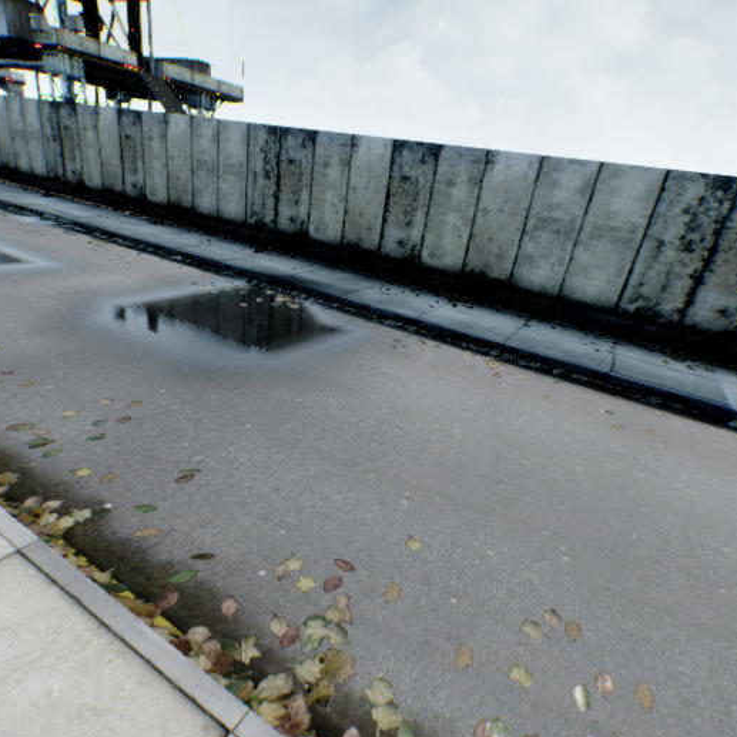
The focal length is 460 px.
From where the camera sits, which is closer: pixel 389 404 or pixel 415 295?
pixel 389 404

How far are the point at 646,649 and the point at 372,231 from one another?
11.3 metres

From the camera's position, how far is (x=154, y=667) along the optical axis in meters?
2.35

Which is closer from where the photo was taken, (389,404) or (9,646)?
(9,646)

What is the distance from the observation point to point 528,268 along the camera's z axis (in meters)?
11.0

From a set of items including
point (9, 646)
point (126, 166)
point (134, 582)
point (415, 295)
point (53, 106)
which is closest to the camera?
point (9, 646)

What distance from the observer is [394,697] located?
8.48 feet

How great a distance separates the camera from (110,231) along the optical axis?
13.6 m

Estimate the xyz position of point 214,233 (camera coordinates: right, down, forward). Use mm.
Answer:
(-5204, -4533, 15473)

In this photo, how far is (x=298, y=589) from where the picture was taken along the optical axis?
10.4ft

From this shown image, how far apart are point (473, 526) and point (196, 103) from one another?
36842mm

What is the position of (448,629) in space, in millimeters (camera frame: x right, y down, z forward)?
(545, 1792, 3064)

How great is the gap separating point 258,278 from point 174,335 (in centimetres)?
441

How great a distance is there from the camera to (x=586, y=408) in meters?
6.97

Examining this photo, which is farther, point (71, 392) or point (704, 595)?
point (71, 392)

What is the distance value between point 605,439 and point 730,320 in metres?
5.69

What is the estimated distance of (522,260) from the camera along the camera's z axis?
11.1 metres

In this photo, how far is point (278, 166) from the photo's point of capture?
44.9 ft

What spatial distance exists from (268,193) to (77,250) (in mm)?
5535

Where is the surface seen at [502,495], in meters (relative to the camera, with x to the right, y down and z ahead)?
(1.35, 1.29, 4.59)

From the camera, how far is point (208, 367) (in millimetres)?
6358

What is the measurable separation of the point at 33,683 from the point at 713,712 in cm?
393

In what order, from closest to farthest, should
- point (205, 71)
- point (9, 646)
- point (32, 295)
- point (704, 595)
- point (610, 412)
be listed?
1. point (9, 646)
2. point (704, 595)
3. point (610, 412)
4. point (32, 295)
5. point (205, 71)
